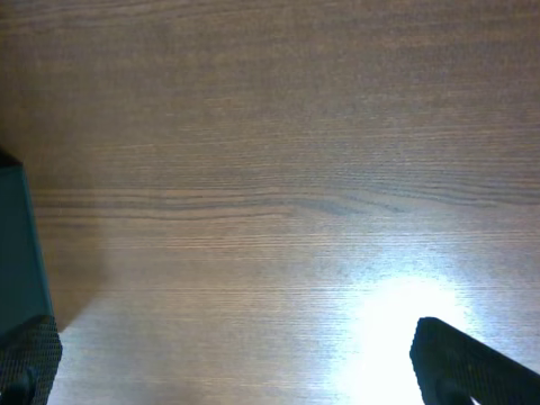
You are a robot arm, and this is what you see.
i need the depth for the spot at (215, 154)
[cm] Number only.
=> 31.7
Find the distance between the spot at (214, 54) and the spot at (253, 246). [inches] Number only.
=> 6.7
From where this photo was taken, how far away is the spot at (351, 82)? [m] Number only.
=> 0.305
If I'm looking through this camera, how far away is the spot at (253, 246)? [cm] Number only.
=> 33.8
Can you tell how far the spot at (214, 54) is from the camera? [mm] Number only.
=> 297
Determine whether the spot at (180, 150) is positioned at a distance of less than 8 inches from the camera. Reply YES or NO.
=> NO.
